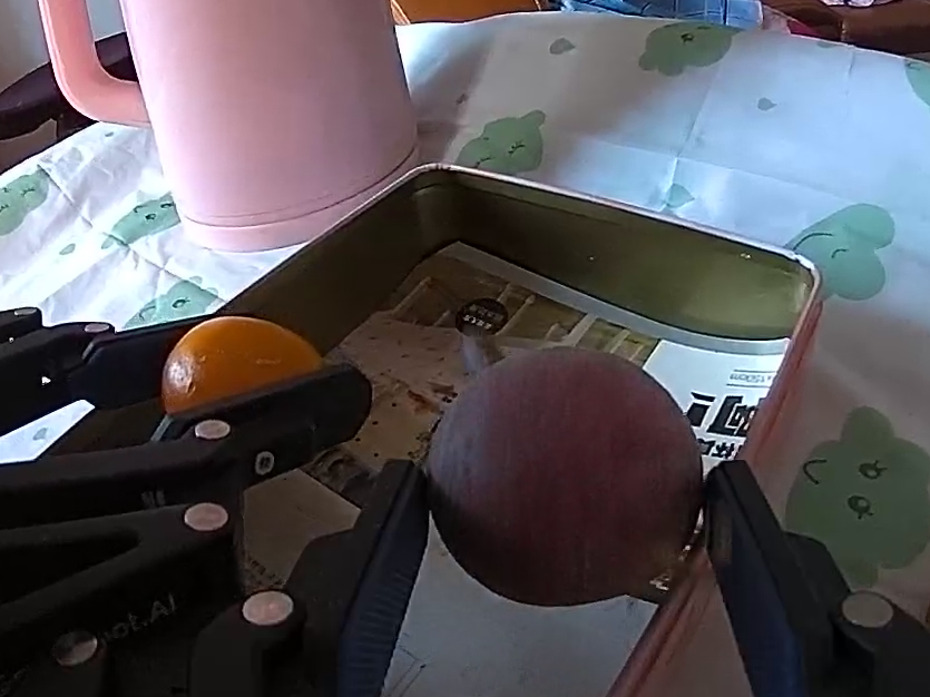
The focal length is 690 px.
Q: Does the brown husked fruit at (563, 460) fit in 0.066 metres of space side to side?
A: yes
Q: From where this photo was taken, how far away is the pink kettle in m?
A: roughly 0.271 metres
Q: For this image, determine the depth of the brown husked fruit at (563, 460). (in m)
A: roughly 0.099 metres
